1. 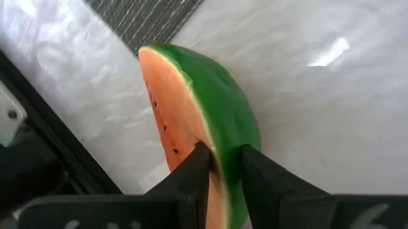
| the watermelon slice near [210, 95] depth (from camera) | 10 cm |
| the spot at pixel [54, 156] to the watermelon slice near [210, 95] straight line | 17 cm |
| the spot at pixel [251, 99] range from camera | 15 cm |
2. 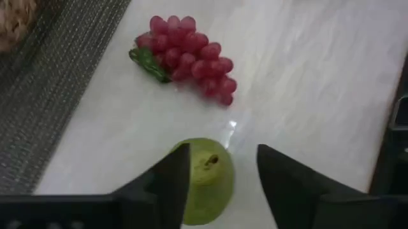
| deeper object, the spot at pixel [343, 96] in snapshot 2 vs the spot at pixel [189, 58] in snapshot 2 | The spot at pixel [343, 96] in snapshot 2 |
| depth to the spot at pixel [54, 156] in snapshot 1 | 18 cm |
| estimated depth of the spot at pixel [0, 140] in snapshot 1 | 19 cm |
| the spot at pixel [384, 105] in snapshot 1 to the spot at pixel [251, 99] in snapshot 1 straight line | 8 cm |
